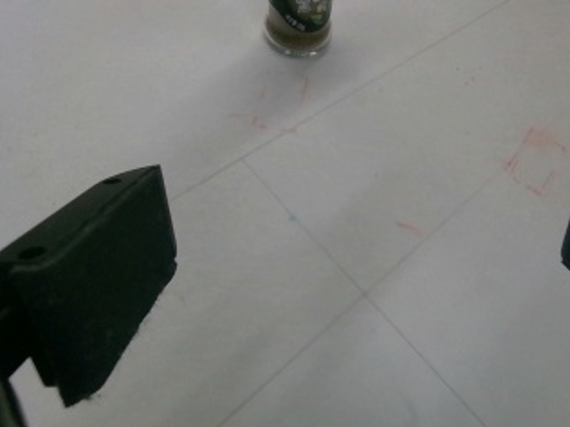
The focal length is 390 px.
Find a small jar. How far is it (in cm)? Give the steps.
Pixel: (298, 22)
Edge pixels: (266, 28), (329, 28)
Apparent size = 329 - 266 = 63 px
Actual size ≈ 3.8 cm
Depth = focal length × actual size / apparent size = 390 × 3.8 / 63 = 23.5 cm
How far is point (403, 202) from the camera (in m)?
0.202
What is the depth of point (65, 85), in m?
0.204
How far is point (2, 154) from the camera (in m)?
0.181
